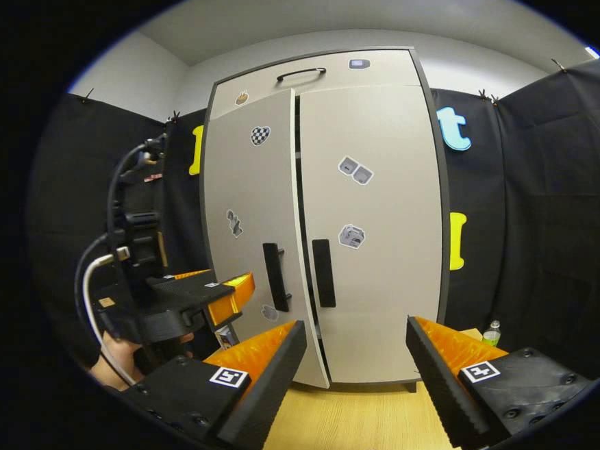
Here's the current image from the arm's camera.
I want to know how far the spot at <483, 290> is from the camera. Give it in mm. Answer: 848 millimetres
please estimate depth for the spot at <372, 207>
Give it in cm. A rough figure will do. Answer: 37 centimetres
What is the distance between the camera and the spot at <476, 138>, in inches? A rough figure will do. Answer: 32 inches
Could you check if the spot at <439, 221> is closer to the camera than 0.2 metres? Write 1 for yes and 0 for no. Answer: 0
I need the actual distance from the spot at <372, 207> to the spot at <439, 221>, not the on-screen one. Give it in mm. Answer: 130 millimetres
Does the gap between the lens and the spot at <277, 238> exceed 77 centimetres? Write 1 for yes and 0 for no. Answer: 0
